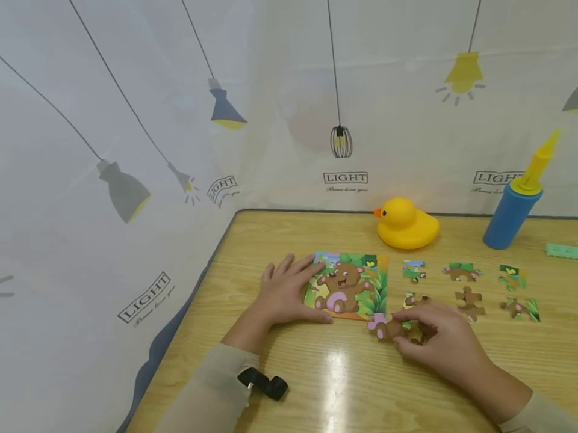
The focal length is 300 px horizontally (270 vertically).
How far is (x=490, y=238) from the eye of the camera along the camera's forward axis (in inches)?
21.00

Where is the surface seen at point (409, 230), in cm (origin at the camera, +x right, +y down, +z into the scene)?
(23.5, 3.1, 56.9)

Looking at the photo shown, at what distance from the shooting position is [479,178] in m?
0.542

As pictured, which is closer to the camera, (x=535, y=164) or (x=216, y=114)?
(x=535, y=164)

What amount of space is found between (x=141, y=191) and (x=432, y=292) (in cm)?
49.9

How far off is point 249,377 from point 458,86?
0.563 m

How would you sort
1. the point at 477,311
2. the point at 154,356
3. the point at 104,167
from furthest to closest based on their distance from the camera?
the point at 154,356 → the point at 477,311 → the point at 104,167

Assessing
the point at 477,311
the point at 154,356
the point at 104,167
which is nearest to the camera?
the point at 104,167

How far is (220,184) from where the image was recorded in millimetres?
688

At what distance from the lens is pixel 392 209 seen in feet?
1.854

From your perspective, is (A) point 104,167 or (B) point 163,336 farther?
(B) point 163,336

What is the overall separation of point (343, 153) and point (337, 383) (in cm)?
43.2

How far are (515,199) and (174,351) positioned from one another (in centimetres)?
63.8

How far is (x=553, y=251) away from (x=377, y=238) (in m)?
0.314

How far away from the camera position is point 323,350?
0.485 metres

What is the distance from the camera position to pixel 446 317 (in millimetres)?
402

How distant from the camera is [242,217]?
0.757 meters

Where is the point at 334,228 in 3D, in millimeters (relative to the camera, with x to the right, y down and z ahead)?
(102, 30, 658)

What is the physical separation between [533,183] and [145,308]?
2.098 ft

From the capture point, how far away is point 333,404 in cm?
42.8

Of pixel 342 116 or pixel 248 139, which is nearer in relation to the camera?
pixel 342 116

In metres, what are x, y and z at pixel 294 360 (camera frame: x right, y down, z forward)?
(0.010, 0.256, 0.485)

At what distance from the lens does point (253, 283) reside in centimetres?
60.4
